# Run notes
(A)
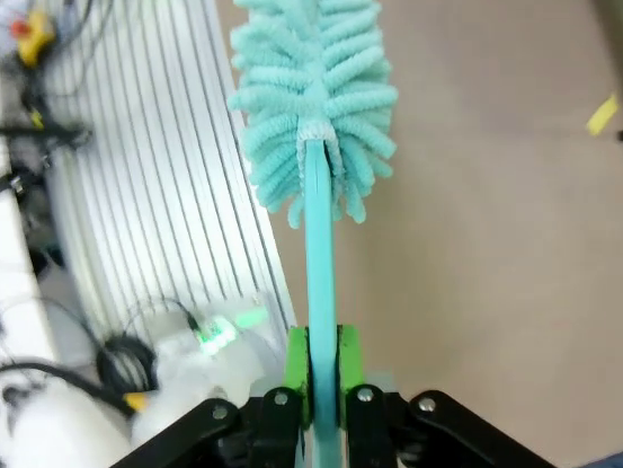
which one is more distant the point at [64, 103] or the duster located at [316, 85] The point at [64, 103].
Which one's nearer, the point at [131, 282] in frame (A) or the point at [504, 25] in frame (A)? The point at [504, 25] in frame (A).
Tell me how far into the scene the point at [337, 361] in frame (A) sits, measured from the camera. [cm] 12.5 cm.
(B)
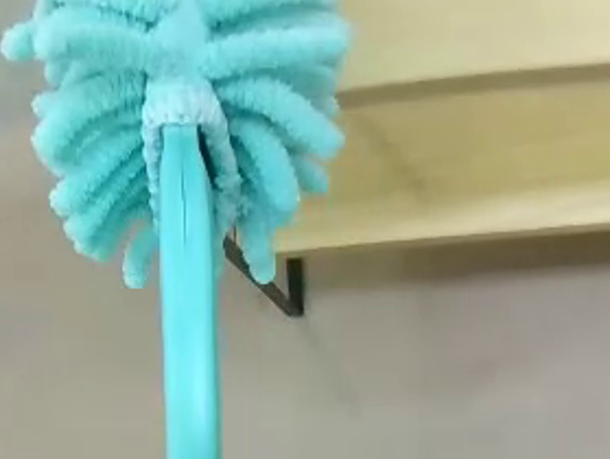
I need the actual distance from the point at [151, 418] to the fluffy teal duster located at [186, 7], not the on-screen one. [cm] 51.7 cm.
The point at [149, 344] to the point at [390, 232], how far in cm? 27.1 cm.
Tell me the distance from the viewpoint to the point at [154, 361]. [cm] 62.5 cm.
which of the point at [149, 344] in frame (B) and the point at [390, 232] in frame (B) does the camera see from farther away The point at [149, 344] in frame (B).
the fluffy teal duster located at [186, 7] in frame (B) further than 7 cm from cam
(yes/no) Yes.
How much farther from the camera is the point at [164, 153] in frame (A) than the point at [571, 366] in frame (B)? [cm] 10.9 cm.
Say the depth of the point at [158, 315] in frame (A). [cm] 71.7 cm.
